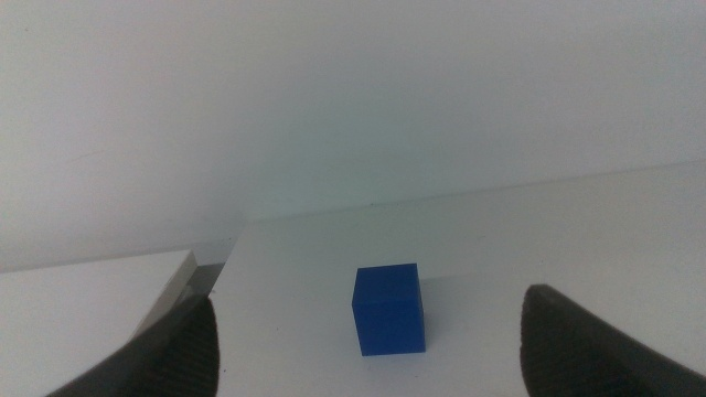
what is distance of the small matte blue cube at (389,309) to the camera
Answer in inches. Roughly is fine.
15 in
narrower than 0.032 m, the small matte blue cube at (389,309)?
No
